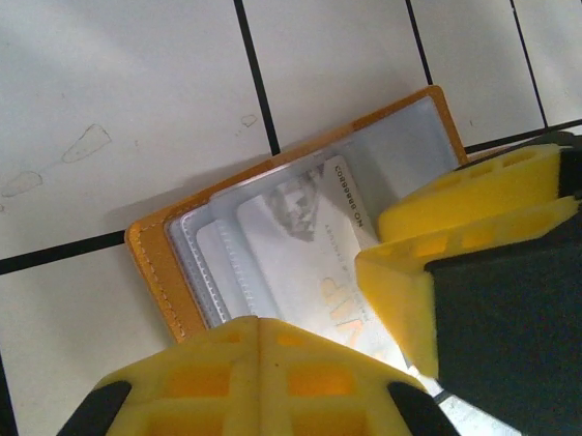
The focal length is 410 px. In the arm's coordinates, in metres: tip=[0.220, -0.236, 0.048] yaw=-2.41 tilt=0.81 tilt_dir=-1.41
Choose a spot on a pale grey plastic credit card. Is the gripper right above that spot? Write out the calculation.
Pale grey plastic credit card: at (302, 250)
Where the gripper would land: (201, 323)
Offset right in the image: about 0.035 m
Offset up in the image: about 0.022 m
Image right, in the arm's axes = (cos(yaw), sin(yaw)) = (cos(-2.41), sin(-2.41)) = (-0.744, -0.668)
Image up, in the arm's axes = (-sin(yaw), cos(yaw)) = (0.668, -0.744)
Move = offset right * image right + offset up * image up = 0.035 * (-0.744, -0.668) + 0.022 * (0.668, -0.744) = (-0.011, -0.040) m
Target = tip + move = (0.220, -0.236) + (-0.011, -0.040) = (0.209, -0.276) m
Distance to move = sqrt((-0.011)^2 + (-0.040)^2) = 0.041 m
Lined up (within 0.02 m)? 0.041 >= 0.02, so no
